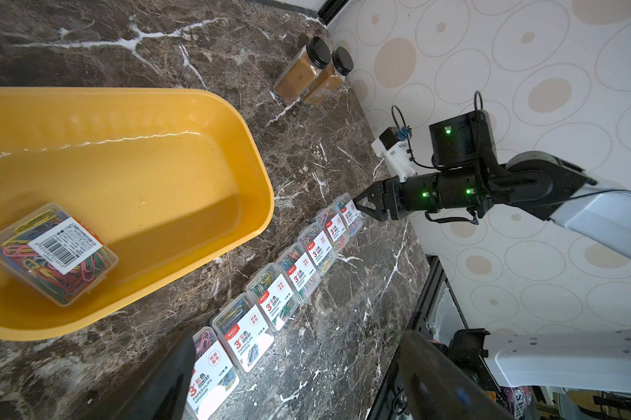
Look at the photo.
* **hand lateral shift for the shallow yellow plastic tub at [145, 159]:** 16.7 centimeters left.
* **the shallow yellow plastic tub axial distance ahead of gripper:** 19.6 centimeters.
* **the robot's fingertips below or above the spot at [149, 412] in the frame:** Above.
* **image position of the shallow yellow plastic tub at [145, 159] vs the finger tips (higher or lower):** Higher.
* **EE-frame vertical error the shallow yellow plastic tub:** 1.6 centimeters up.
